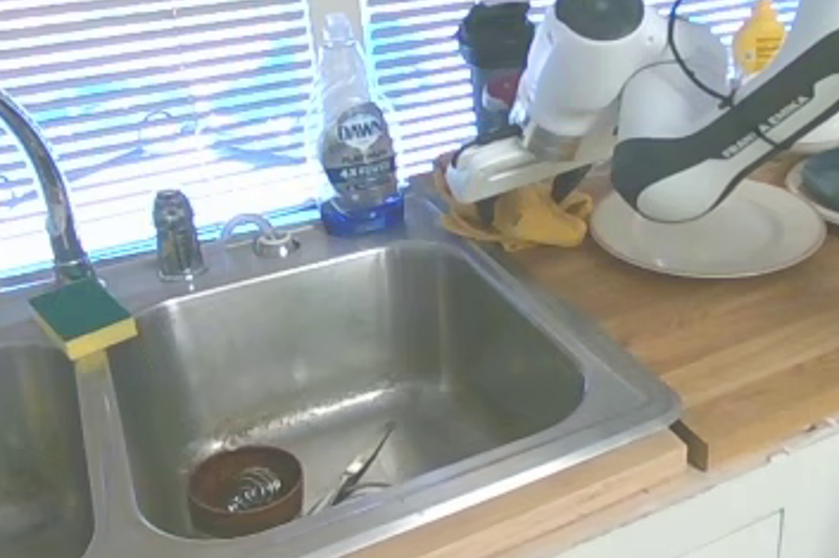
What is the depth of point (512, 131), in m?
0.872
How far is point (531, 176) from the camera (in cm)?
94.5
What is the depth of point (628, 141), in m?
0.775
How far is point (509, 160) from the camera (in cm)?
88.8
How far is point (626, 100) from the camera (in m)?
0.800
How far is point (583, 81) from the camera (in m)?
0.772
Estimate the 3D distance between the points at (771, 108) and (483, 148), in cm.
29.1
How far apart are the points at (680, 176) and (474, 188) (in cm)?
24.1
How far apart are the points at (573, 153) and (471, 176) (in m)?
0.099
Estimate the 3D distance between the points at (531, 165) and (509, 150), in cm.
4.5
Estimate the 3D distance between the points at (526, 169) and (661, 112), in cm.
20.1
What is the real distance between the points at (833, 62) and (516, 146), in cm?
32.6
